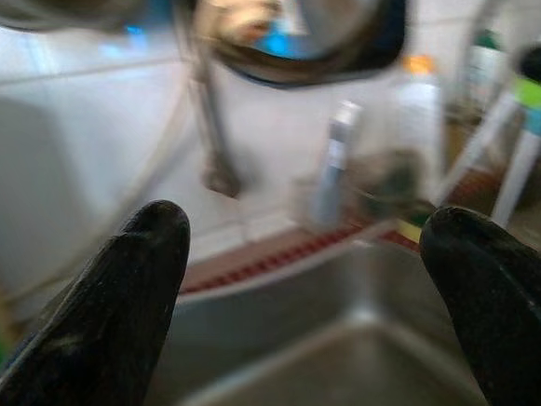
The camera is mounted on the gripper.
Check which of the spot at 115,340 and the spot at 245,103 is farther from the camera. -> The spot at 245,103.
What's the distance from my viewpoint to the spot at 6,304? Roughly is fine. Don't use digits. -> Forty-four centimetres.
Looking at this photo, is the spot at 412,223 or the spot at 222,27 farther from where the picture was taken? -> The spot at 412,223.
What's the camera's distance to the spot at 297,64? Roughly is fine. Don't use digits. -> Forty-seven centimetres.
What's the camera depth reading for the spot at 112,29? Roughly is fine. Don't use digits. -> Forty-three centimetres.
